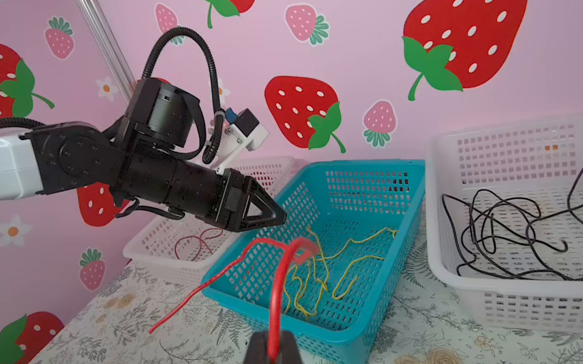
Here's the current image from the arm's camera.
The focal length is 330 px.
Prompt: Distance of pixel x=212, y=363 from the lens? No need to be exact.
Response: roughly 20 inches

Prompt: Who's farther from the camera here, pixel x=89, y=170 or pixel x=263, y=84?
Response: pixel x=263, y=84

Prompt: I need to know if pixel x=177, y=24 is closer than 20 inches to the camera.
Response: no

